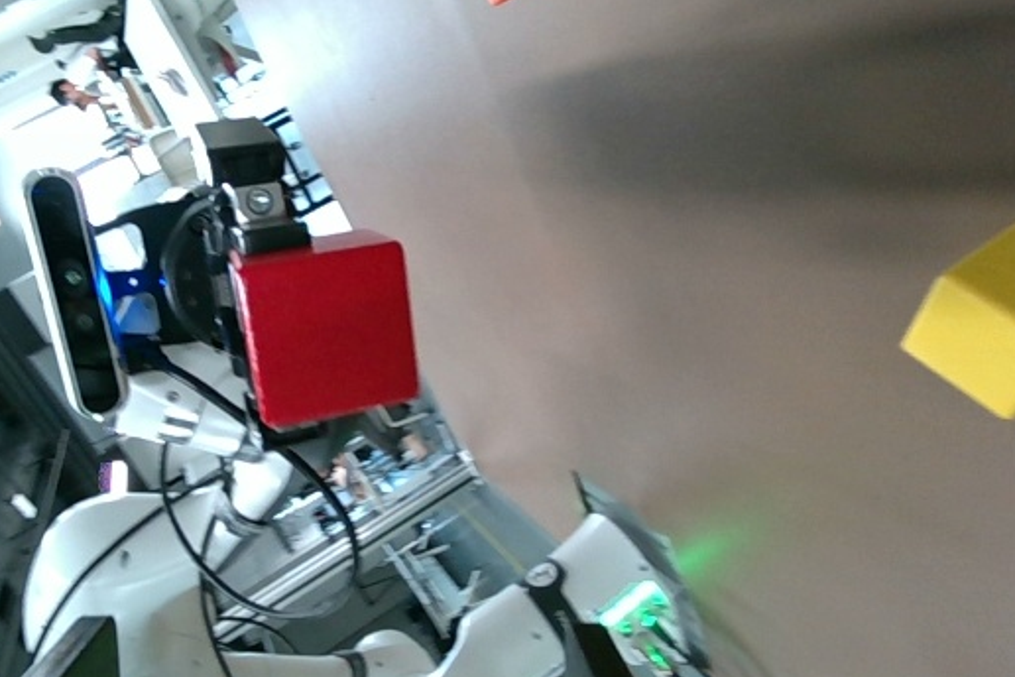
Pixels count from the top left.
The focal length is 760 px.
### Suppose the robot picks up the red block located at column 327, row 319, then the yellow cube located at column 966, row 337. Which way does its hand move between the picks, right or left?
Right.

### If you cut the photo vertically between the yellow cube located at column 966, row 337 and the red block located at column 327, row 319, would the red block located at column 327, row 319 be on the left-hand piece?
Yes.

